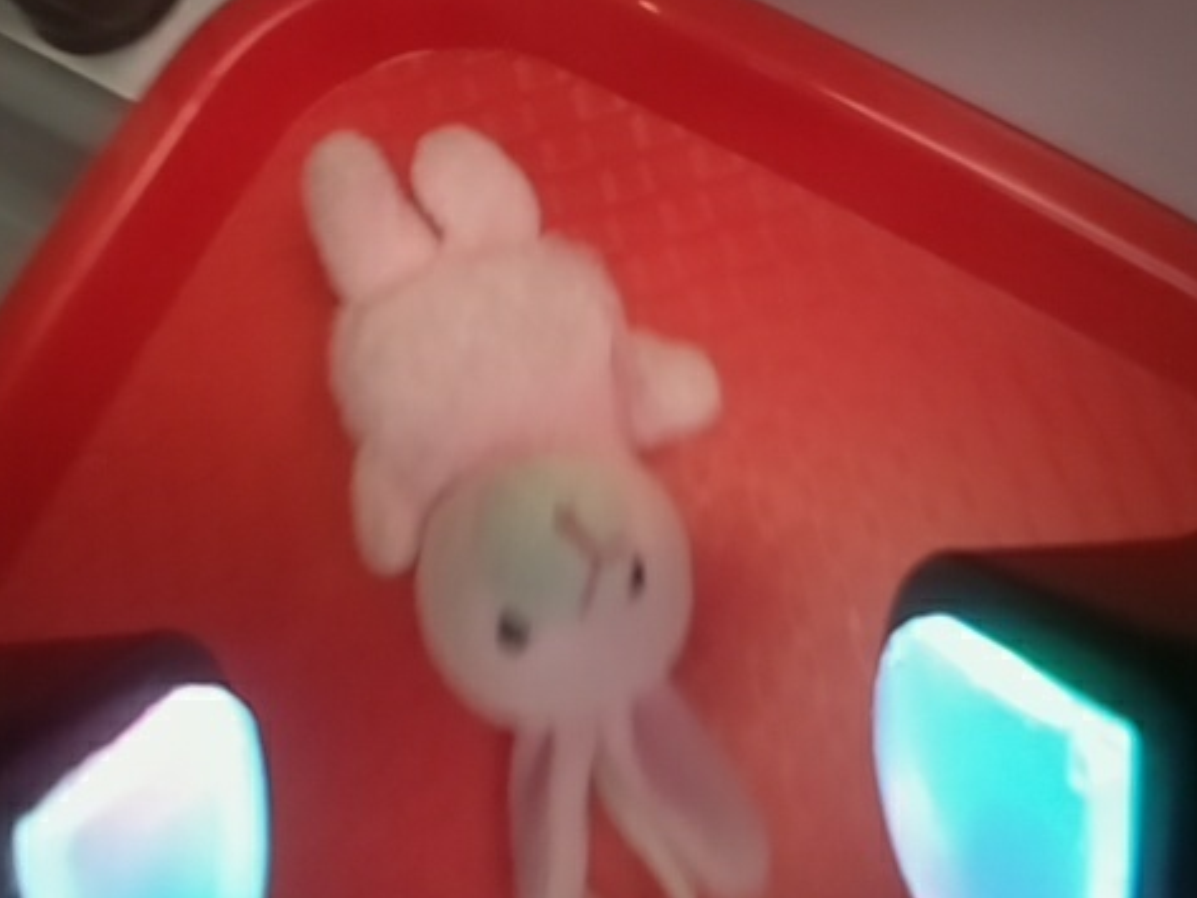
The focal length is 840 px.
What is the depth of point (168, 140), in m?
0.14
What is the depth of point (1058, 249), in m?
0.13
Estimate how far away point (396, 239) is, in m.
0.11
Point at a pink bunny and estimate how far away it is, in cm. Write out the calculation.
Position in the image: (500, 391)
Opposite edges: (363, 556), (674, 512)
Apparent size = sqrt((674 - 363)^2 + (556 - 512)^2) = 314 px
True size: about 4.2 cm
Depth = focal length * true size / apparent size = 840 * 4.2 / 314 = 11.2 cm
